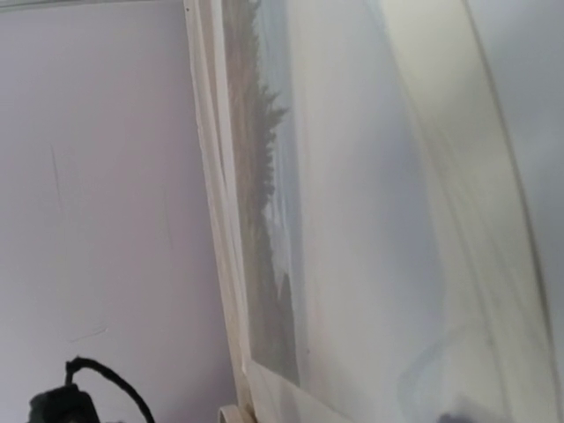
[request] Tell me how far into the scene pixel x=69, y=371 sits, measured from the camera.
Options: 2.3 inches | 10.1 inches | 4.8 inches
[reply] 10.1 inches
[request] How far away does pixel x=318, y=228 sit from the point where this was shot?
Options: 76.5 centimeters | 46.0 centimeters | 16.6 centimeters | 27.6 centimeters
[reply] 16.6 centimeters
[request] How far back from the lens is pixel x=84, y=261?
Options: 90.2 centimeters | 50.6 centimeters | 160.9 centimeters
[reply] 50.6 centimeters
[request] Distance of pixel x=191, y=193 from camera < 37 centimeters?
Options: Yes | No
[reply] No
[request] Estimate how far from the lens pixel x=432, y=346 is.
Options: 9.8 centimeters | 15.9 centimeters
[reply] 9.8 centimeters
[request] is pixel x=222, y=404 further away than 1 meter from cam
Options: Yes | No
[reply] No
